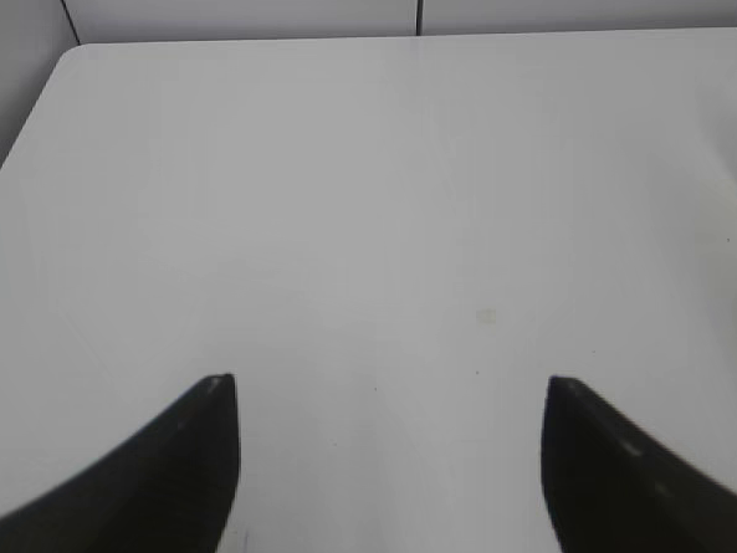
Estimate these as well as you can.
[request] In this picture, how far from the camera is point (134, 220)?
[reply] 19.0 inches
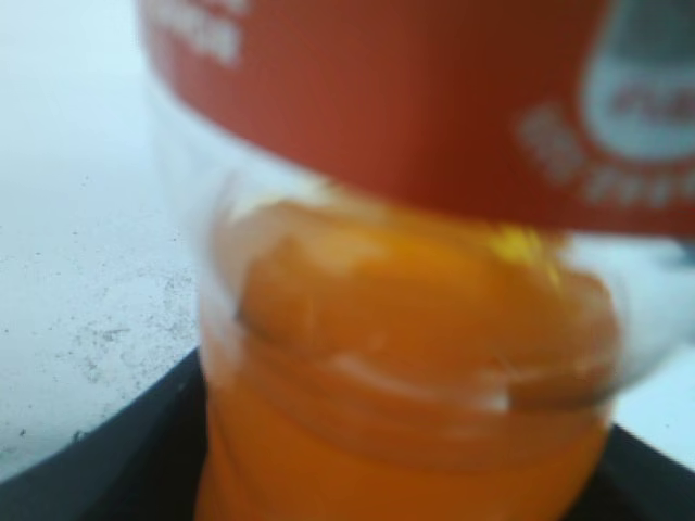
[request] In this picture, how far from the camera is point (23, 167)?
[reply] 7.5 inches
